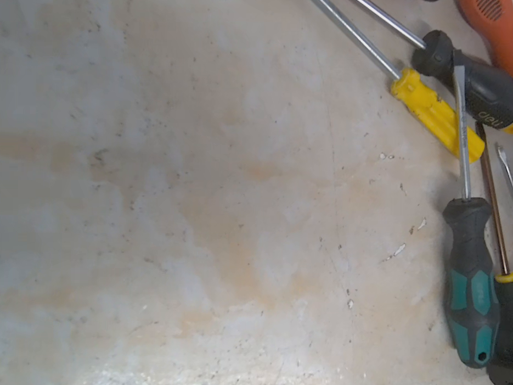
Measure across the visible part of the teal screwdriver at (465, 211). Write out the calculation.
Actual size ≈ 16.3 cm
Endpoints: (454, 67), (477, 367)
Size in the image = sqrt((477 - 454)^2 + (367 - 67)^2) = 301 px
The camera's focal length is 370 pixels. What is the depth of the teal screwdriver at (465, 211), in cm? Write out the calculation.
Distance = focal length * actual size / size in the image = 370 * 16.3 / 301 = 20.0 cm
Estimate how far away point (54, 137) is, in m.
0.138
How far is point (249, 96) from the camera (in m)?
0.169
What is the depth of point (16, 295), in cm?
13.7
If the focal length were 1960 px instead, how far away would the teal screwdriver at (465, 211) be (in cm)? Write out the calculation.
Distance = focal length * actual size / size in the image = 1960 * 16.3 / 301 = 106.1 cm
